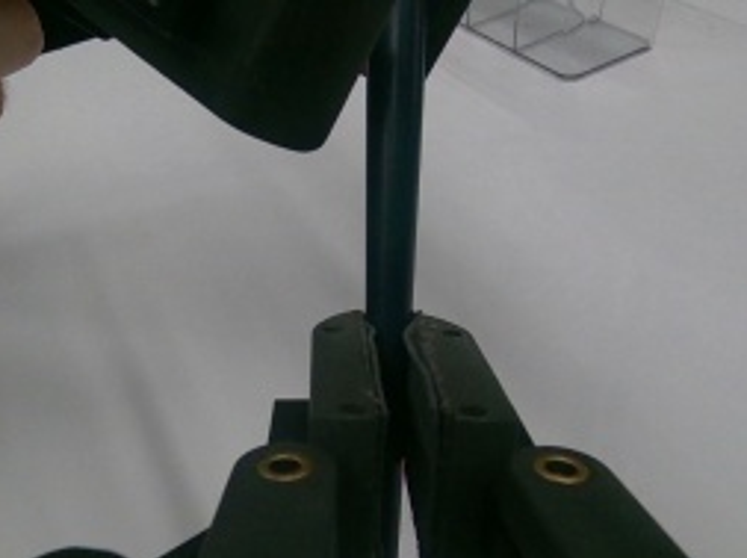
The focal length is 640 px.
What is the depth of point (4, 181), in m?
0.314
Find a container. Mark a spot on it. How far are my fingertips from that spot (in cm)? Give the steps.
Where the fingertips would meet: at (386, 391), depth ≈ 11.2 cm
Container: at (559, 31), depth ≈ 33.1 cm
Forward = object depth - fingertip depth = 33.1 - 11.2 = 21.9 cm
Right of the fingertips ≈ 10.7 cm
Down from the fingertips ≈ -17.4 cm
Straight-line distance = sqrt(forward^2 + right^2 + down^2) = sqrt(21.9^2 + 10.7^2 + (-17.4)^2) = 29.9 cm
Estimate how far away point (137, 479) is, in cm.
19.6
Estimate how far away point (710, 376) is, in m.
0.196
